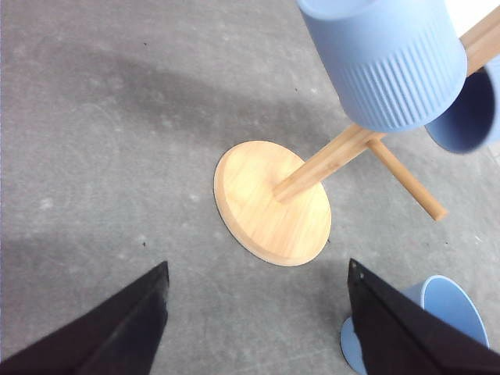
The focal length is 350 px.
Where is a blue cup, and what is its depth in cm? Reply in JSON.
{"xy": [393, 56], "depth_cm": 18.5}
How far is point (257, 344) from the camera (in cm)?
31.5
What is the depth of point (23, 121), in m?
0.298
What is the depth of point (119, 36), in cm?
40.2
